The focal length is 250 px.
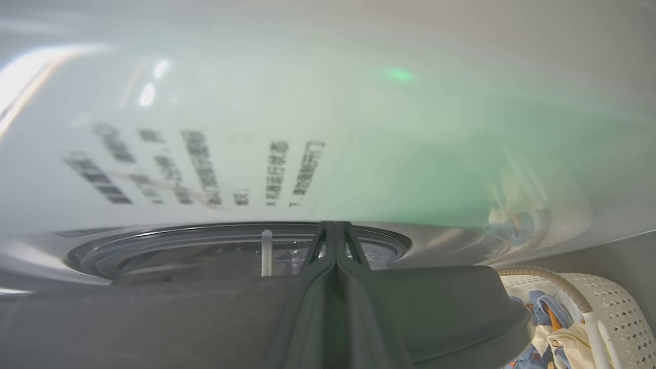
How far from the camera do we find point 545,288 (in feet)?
1.216

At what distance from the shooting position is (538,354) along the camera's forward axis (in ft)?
1.174

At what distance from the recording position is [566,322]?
1.123 ft

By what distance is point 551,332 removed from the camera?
1.162 feet
